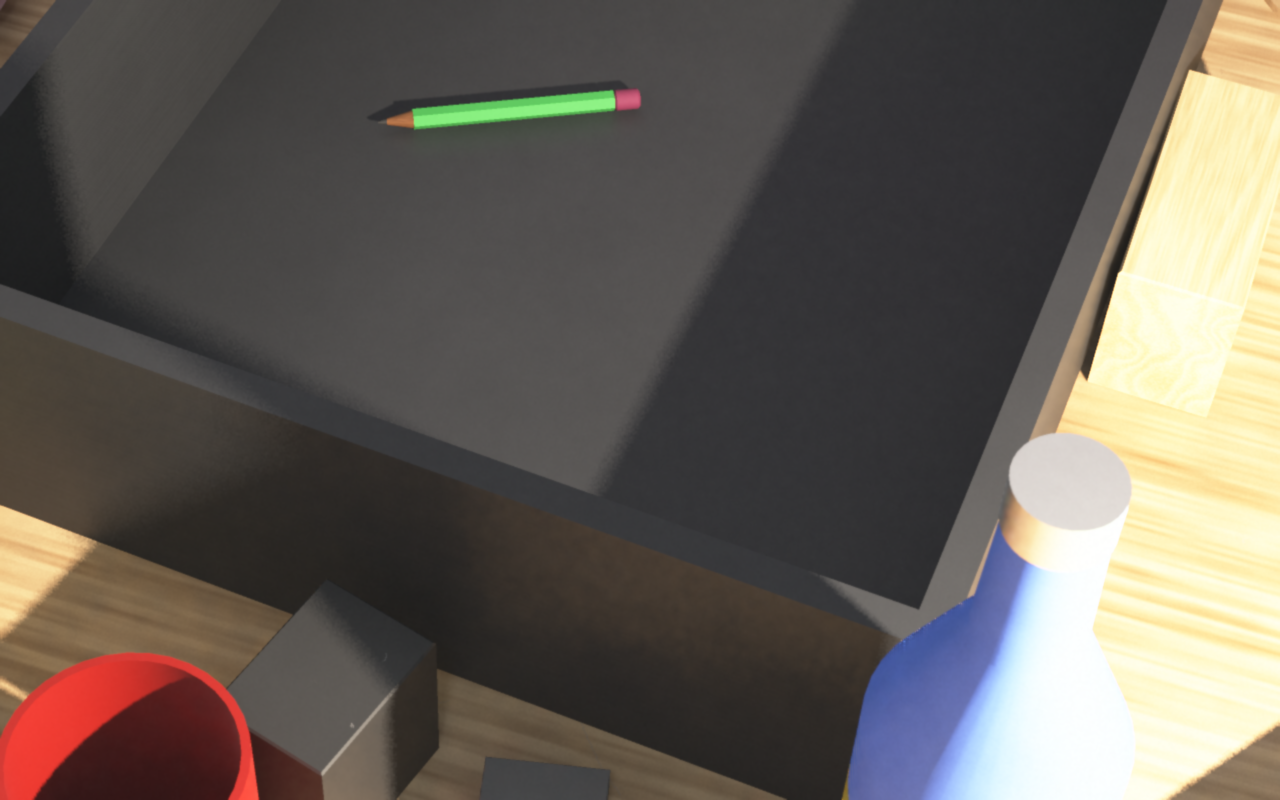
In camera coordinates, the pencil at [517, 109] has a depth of 43.6 inches.
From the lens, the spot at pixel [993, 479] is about 33.7 inches away.
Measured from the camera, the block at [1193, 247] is 39.2 inches away.
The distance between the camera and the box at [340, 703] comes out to 33.5 inches.
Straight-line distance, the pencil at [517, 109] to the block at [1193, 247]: 11.6 inches.
